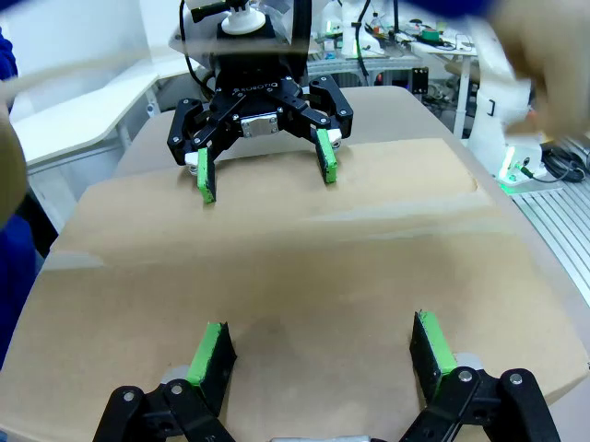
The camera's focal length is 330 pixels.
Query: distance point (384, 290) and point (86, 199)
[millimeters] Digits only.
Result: 269
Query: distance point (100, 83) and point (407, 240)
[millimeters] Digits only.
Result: 2224
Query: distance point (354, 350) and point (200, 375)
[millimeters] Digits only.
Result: 70
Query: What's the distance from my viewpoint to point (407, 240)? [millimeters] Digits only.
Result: 189
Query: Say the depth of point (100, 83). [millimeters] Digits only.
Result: 1746
